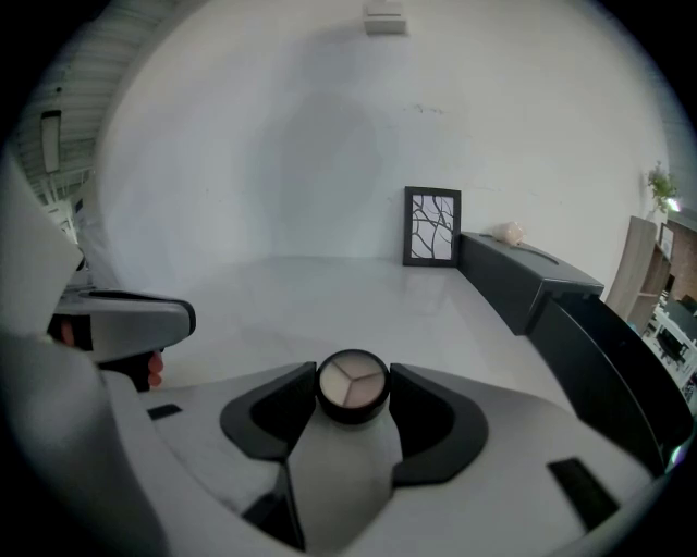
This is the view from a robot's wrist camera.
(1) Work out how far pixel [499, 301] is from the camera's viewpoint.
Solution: Along the camera's viewing axis, pixel [499, 301] is 6.3in out.
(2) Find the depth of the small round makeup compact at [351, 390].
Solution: The range from the camera to the small round makeup compact at [351, 390] is 3.8in.
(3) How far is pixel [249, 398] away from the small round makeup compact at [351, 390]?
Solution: The distance separating pixel [249, 398] and the small round makeup compact at [351, 390] is roughly 2.5in.
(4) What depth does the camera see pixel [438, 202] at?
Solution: The image puts pixel [438, 202] at a depth of 10.8in.
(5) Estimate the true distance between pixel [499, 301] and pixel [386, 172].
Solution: Measured point to point, pixel [499, 301] and pixel [386, 172] are 11.3in apart.
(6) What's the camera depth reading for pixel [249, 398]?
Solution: Pixel [249, 398] sits 2.3in from the camera.
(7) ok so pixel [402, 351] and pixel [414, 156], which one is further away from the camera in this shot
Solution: Checking pixel [402, 351] against pixel [414, 156], the farther from the camera turns out to be pixel [414, 156].
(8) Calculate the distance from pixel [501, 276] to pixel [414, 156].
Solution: distance from pixel [501, 276] to pixel [414, 156] is roughly 10.2in
